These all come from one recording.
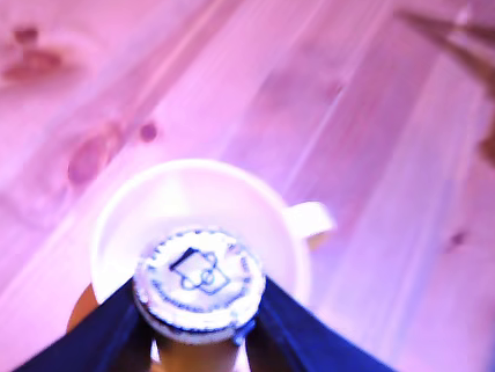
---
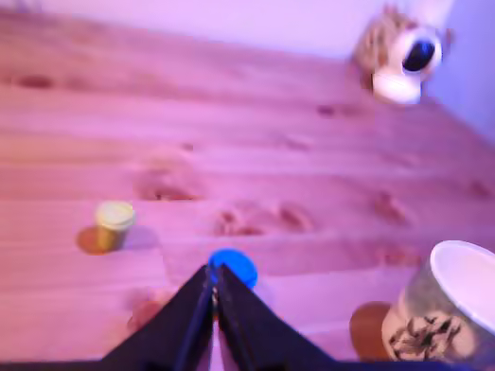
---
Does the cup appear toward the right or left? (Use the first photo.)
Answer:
Left.
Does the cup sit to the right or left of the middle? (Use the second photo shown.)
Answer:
Left.
